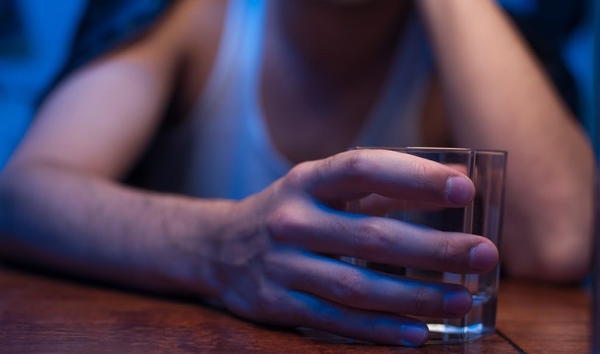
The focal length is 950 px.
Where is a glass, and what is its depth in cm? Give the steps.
Location: (465, 223)
Edges: (455, 341), (464, 150)
Size in the image = √((464 - 455)² + (341 - 150)²) = 191 px
Actual size ≈ 9.3 cm
Distance = focal length × actual size / size in the image = 950 × 9.3 / 191 = 46.3 cm
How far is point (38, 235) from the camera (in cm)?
63.2
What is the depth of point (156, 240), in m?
0.572
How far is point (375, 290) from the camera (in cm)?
44.9
